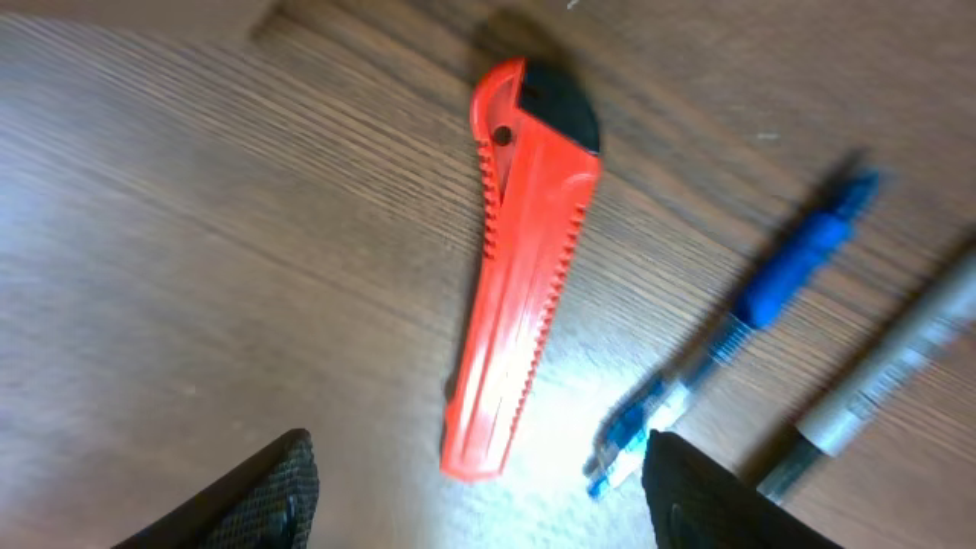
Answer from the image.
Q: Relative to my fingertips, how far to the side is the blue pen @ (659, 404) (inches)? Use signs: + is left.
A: -2.5
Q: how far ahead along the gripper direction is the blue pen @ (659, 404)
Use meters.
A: 0.070
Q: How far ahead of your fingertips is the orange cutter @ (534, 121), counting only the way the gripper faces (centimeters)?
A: 6.7
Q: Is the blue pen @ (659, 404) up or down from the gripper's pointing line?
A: down
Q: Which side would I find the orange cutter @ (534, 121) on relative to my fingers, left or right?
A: right
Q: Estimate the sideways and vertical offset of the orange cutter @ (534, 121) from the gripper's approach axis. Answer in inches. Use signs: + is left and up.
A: -0.5, 2.1
